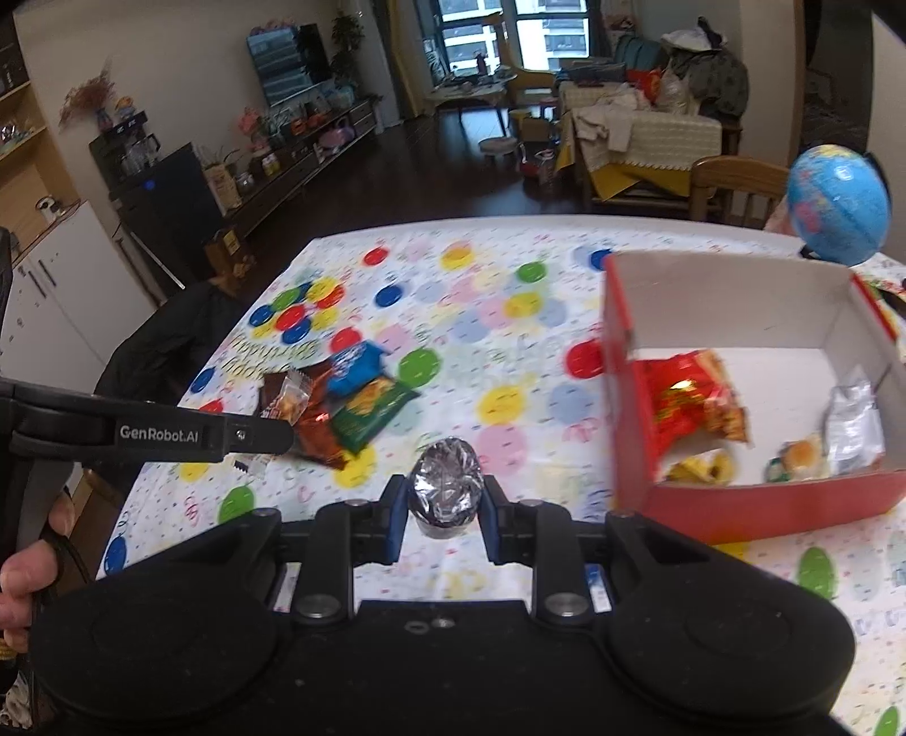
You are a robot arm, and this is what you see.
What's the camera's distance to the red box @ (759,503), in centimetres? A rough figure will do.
19 cm
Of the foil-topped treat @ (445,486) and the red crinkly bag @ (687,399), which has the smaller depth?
the foil-topped treat
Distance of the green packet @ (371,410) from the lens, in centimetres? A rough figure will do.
39 cm
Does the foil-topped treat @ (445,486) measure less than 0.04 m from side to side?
yes
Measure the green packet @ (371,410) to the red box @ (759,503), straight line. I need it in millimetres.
327 mm
